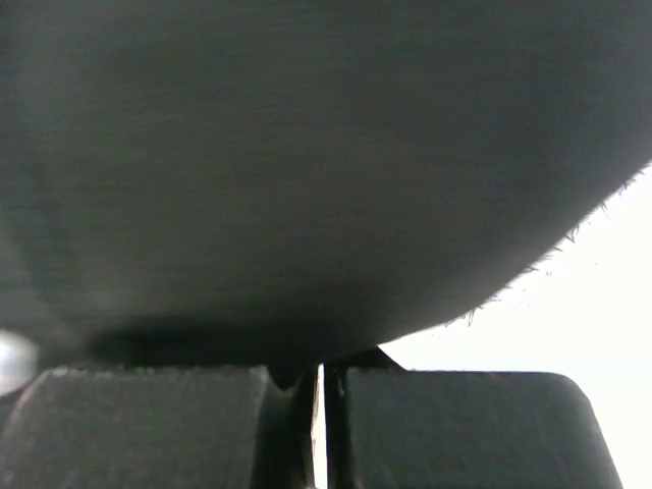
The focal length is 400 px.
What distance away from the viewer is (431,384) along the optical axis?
3.3cm

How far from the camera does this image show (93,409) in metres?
0.032

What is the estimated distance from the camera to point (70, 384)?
3.4 centimetres

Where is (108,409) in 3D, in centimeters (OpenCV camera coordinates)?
(-1.8, 1.3, 3.2)

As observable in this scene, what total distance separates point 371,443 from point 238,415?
1.1cm

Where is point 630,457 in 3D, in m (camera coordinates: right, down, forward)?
(0.100, 0.068, 0.130)

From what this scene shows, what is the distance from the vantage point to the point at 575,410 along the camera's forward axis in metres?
0.032

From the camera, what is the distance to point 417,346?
0.155 meters

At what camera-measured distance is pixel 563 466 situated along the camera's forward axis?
29 mm

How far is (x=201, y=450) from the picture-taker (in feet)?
0.099

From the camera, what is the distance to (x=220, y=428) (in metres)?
0.031

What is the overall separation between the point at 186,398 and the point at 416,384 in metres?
0.019
